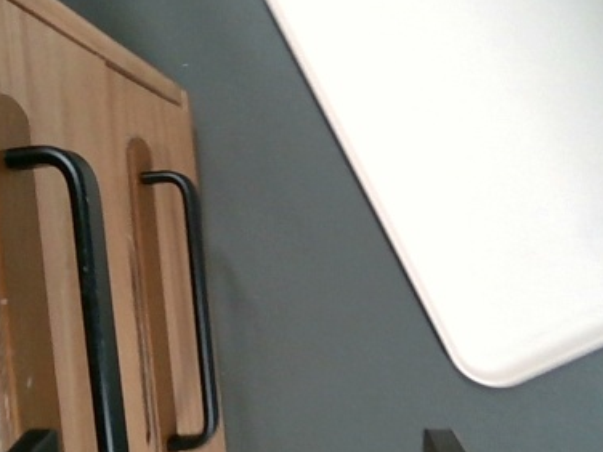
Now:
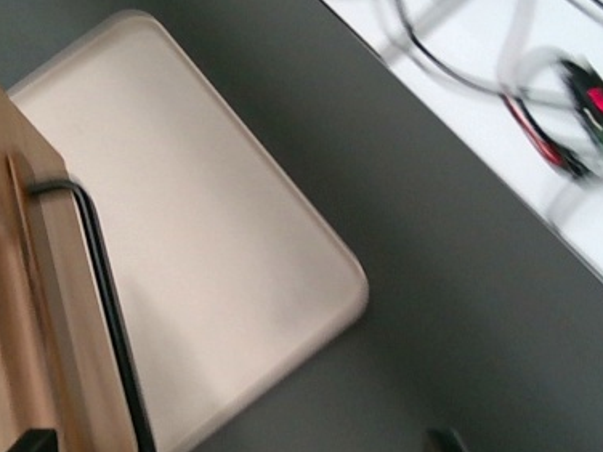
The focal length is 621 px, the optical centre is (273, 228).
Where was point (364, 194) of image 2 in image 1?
out of view
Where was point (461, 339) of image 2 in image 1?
out of view
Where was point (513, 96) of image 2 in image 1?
out of view
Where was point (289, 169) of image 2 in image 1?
out of view
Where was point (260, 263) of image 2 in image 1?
out of view
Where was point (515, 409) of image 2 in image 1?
out of view
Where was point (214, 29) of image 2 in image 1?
out of view
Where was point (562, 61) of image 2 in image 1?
out of view
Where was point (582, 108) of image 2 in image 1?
out of view
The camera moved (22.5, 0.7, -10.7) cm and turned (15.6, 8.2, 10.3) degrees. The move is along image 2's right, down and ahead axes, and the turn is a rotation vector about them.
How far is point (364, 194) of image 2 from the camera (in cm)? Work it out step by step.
Same point in image 1: out of view, so can't triangulate
Depth by eye ~ 58.8 cm
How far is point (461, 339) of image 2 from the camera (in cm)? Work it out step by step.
Same point in image 1: out of view, so can't triangulate
Depth by eye ~ 55.2 cm
